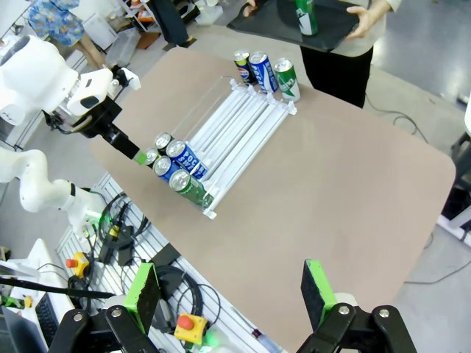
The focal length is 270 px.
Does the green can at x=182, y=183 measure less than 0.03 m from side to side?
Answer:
No.
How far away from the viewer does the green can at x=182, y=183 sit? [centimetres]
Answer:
58.2 cm.
